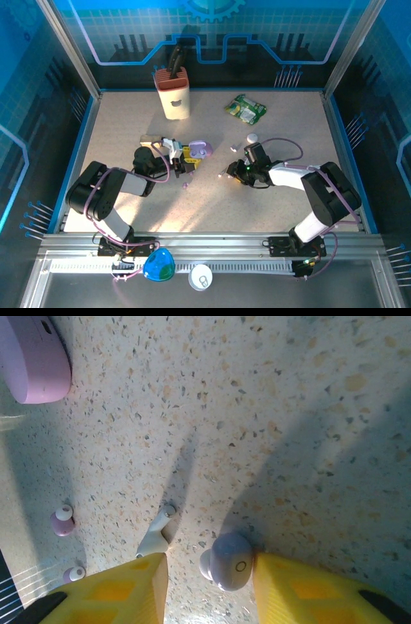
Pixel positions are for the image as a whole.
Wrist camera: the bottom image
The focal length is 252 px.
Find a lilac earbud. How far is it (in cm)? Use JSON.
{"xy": [230, 561], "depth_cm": 8.9}
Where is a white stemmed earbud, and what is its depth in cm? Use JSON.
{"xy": [156, 534], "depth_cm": 12.3}
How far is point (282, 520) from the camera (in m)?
0.083
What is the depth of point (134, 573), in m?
0.074
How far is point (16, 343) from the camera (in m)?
0.122
